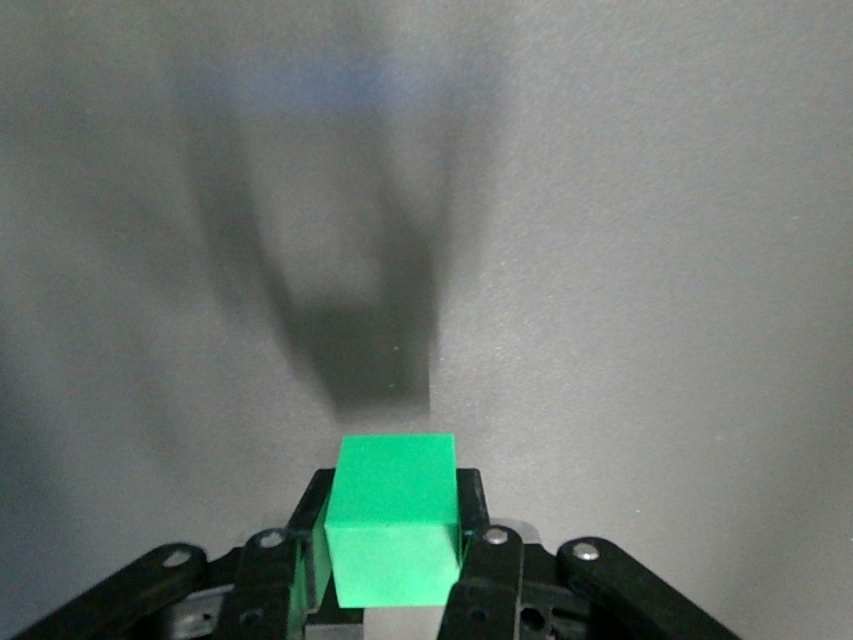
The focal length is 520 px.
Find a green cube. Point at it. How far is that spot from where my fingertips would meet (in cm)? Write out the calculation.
Where the fingertips would meet: at (398, 521), depth: about 16.4 cm
Green cube: at (393, 518), depth: about 12.8 cm
Forward = object depth - fingertip depth = 12.8 - 16.4 = -3.6 cm
Right of the fingertips: about 0.1 cm
Down from the fingertips: about -1.5 cm
Straight-line distance = sqrt(forward^2 + right^2 + down^2) = sqrt((-3.6)^2 + 0.1^2 + (-1.5)^2) = 3.9 cm
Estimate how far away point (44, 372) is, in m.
0.180
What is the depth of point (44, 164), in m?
0.147
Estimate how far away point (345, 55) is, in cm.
13.8
